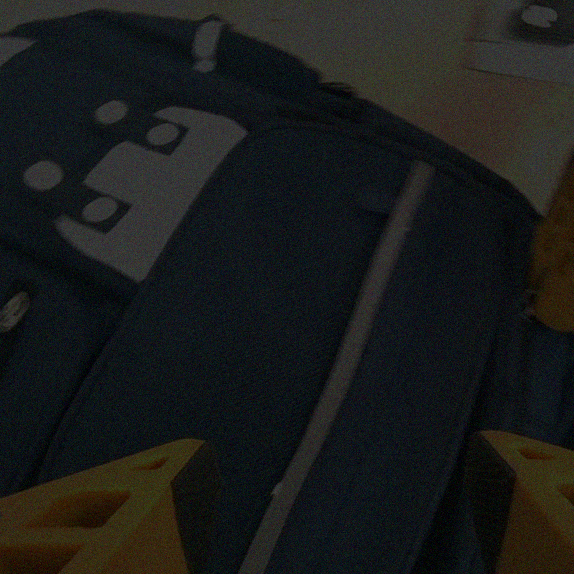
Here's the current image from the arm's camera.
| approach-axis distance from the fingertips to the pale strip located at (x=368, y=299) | 4.8 inches |
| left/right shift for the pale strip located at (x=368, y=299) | right: 0.5 inches |
